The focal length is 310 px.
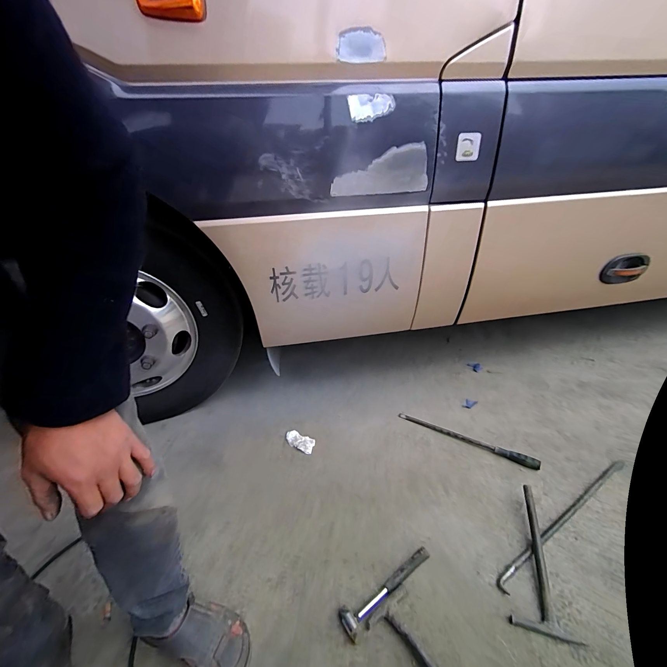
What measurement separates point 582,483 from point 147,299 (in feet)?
4.50

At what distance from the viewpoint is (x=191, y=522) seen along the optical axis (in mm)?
816

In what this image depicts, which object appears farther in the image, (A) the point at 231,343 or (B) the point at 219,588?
(A) the point at 231,343

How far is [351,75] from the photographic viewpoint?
0.68 metres

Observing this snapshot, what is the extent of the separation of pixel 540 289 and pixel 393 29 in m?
0.86

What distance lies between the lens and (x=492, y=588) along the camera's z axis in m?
0.67

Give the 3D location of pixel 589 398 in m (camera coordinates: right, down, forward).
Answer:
(0.952, 0.243, 1.136)

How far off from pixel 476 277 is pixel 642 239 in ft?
1.82

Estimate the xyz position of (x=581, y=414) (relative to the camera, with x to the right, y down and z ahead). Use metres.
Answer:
(0.869, 0.282, 1.071)

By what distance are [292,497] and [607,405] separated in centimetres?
113.9

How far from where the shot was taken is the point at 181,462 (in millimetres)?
977

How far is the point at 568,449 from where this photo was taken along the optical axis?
94.7 centimetres

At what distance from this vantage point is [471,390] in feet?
3.98

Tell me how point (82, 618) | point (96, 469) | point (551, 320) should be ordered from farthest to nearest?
1. point (551, 320)
2. point (82, 618)
3. point (96, 469)

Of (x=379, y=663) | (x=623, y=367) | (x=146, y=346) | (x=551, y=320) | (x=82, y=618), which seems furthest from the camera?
(x=551, y=320)

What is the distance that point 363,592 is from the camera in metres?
0.67

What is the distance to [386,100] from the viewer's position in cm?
70.7

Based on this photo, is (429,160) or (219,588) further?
(429,160)

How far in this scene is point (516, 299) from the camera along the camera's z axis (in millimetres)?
1061

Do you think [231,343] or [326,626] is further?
[231,343]

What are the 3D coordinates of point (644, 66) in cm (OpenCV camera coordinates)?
(78.5, -67.2, 77.1)

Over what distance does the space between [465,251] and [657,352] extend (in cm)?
119.5

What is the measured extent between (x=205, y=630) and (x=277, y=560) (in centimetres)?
19.0
